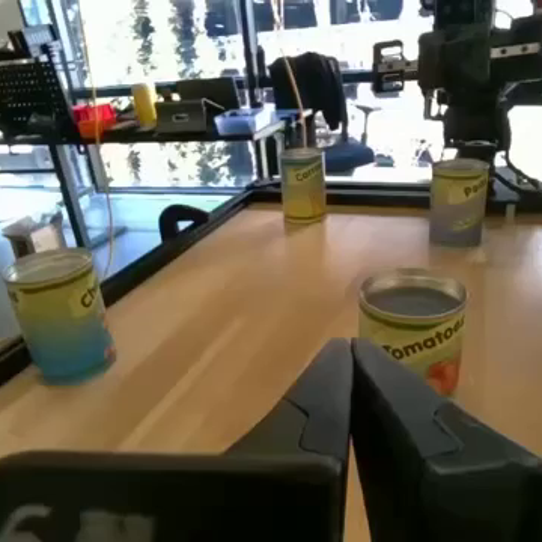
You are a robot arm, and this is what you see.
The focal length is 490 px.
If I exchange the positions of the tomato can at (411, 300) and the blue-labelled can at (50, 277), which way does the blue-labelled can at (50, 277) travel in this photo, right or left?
right
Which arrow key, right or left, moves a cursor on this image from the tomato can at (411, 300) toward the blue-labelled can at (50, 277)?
left
